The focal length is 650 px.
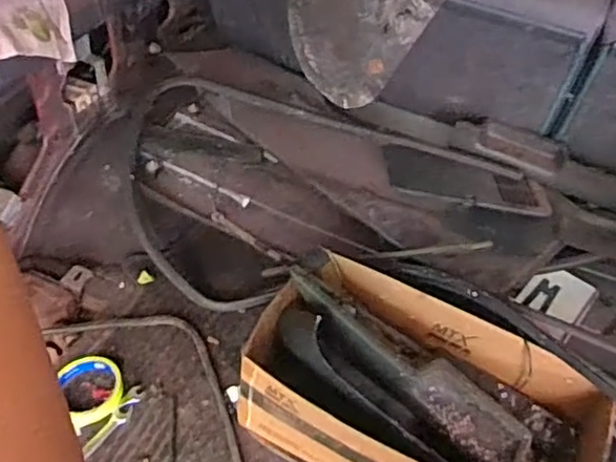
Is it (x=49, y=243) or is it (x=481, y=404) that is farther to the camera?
(x=49, y=243)

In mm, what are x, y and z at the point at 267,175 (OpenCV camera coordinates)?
(-67, -91, 1068)

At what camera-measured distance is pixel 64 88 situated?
3.369 feet

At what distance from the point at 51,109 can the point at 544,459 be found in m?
0.840

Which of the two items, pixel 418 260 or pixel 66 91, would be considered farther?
pixel 66 91

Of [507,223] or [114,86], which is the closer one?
[507,223]

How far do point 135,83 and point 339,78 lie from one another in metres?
0.357

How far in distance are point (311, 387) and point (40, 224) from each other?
526mm

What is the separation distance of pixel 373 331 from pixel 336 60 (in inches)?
16.90

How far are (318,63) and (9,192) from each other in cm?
50.5

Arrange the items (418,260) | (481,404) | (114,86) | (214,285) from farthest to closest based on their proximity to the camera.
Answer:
(114,86) > (214,285) > (418,260) > (481,404)

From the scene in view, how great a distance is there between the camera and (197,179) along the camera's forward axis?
1.050 meters

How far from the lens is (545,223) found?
99.1 centimetres

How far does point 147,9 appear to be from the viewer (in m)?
1.086

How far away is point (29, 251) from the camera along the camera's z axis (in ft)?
3.371

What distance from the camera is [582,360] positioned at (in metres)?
0.774

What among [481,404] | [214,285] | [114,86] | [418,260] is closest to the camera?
[481,404]

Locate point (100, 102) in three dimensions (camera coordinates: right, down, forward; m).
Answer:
(-0.347, -0.215, 1.093)

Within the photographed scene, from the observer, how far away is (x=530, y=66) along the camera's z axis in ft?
3.065

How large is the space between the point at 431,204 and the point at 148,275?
44.8cm

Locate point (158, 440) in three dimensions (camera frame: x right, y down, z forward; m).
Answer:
(-0.190, 0.268, 0.844)

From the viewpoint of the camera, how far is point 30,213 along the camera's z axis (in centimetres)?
101.6

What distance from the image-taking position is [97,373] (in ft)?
2.915
